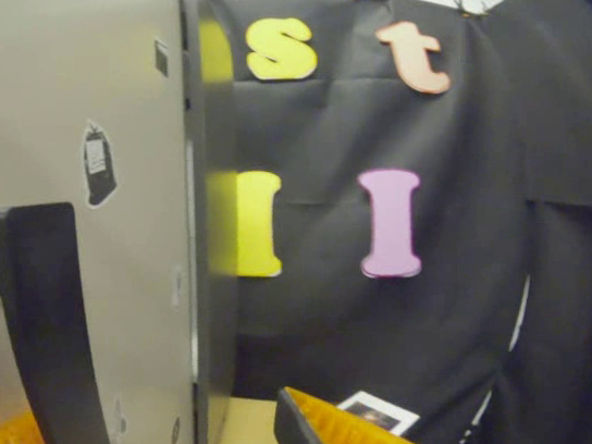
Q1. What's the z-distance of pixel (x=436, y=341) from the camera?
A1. 79.0 centimetres

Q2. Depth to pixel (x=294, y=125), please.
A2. 80.0 centimetres

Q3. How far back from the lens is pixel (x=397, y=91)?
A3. 80.0 centimetres

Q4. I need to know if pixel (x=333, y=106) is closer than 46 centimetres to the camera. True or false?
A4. False

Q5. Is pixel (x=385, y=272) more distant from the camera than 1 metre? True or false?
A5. False

